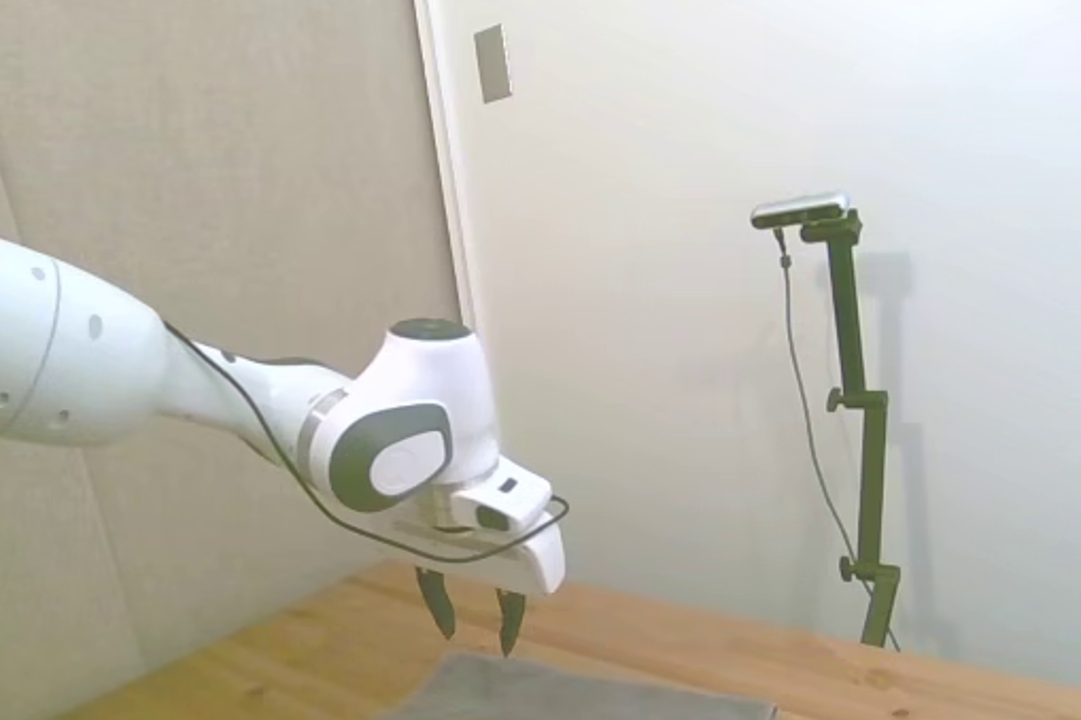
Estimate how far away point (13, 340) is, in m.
0.43
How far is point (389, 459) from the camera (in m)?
0.64
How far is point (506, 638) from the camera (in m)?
0.83
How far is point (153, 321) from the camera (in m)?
0.51
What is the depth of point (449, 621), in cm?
86.7
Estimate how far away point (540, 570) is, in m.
0.75
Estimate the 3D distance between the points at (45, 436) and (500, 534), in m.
0.37
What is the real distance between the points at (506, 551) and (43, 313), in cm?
42.8
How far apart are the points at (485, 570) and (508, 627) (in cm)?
7.5
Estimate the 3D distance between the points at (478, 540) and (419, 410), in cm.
16.8
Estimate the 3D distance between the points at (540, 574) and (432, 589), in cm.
14.9
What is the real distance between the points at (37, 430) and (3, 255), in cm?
9.5
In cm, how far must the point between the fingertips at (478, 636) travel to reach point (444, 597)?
5.7
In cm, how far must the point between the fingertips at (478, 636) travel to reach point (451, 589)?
5.8
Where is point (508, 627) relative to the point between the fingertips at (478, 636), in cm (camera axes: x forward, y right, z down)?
-4.5, 3.2, -1.8
